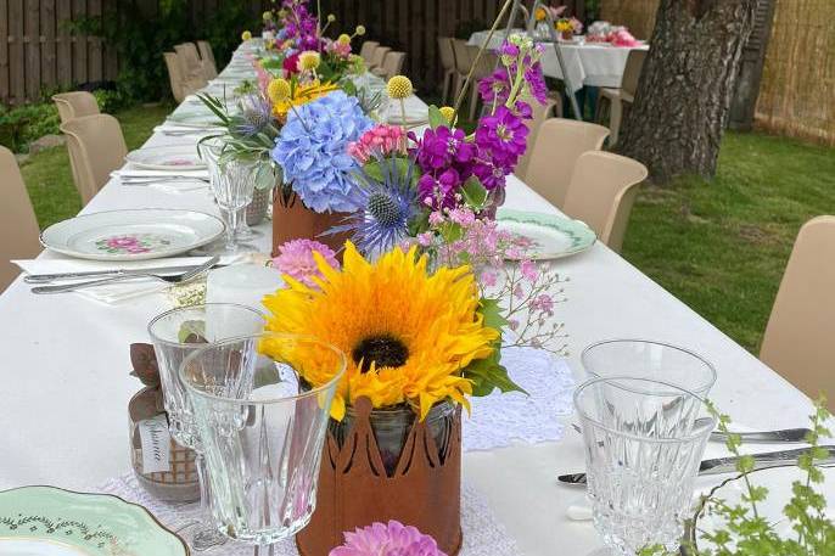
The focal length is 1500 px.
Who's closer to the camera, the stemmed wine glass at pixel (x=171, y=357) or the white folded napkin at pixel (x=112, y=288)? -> the stemmed wine glass
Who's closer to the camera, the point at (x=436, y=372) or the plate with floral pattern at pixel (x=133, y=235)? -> the point at (x=436, y=372)
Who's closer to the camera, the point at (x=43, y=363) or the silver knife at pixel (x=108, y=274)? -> the point at (x=43, y=363)
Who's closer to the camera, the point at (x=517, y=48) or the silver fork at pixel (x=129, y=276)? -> the point at (x=517, y=48)
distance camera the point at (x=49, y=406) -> 1.299 meters
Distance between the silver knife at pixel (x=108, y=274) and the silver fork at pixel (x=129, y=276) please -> 0.029 meters
